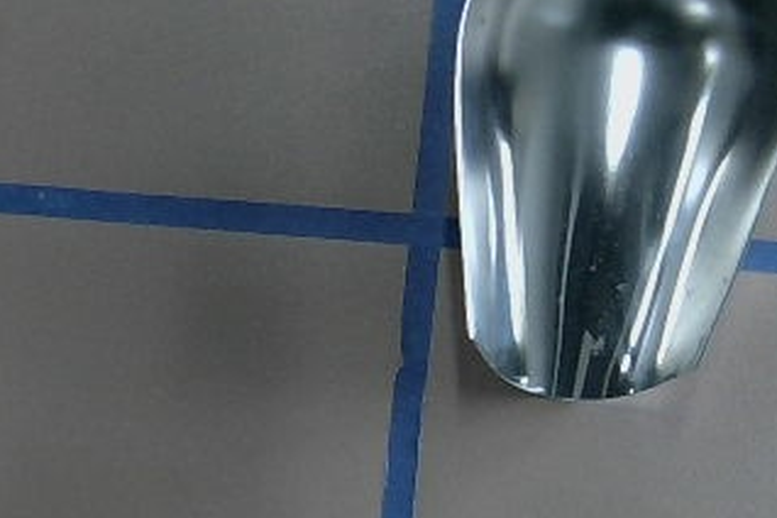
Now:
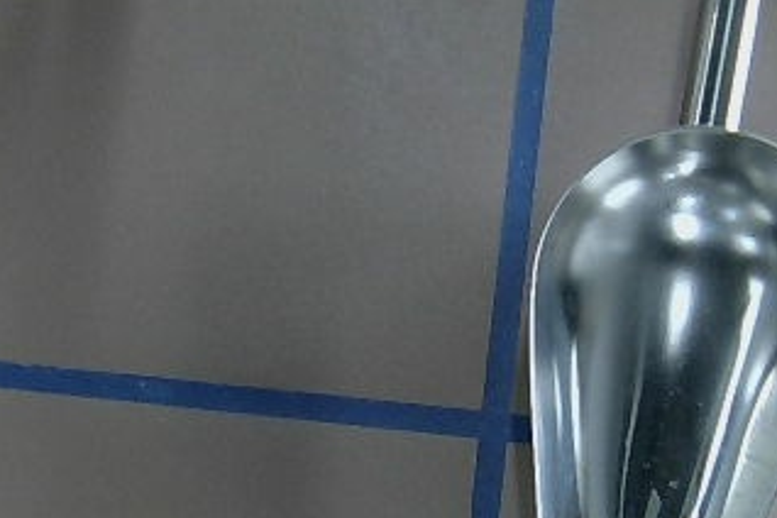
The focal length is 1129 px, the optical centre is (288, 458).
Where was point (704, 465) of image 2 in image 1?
[652, 262]
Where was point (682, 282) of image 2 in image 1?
[628, 57]
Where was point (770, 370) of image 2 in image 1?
[725, 151]
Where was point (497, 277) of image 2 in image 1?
[428, 65]
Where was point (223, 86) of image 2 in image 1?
out of view
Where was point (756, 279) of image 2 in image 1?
[710, 50]
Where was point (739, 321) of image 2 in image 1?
[691, 99]
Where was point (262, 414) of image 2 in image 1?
[173, 224]
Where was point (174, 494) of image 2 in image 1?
[79, 315]
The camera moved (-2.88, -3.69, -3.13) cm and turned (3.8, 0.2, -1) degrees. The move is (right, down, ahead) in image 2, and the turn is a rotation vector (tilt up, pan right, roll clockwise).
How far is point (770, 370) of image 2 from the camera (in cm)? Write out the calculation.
In image 1: (725, 151)
Lens distortion: small
Without the rotation = (725, 151) rotated by (-3.8, -0.2, 1) degrees = (718, 238)
Disparity in y = 238 − 370 = -132 px
Pixels from centre = 238 − 458 = -220 px
Depth = (focal length × move down − pixels from centre × move ahead) / disparity = (1129 × (-3.69) − (-220) × (-3.13)) / (-132) = (-4166.01 − 688.6) / (-132) = -4854.61 / (-132) = 36.8 cm
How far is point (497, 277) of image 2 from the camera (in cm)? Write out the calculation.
In image 1: (428, 65)
Lens distortion: small
Without the rotation = (428, 65) rotated by (-3.8, -0.2, 1) degrees = (427, 150)
Disparity in y = 150 − 277 = -127 px
Pixels from centre = 150 − 458 = -308 px
Depth = (focal length × move down − pixels from centre × move ahead) / disparity = (1129 × (-3.69) − (-308) × (-3.13)) / (-127) = (-4166.01 − 964.04) / (-127) = -5130.05 / (-127) = 40.4 cm
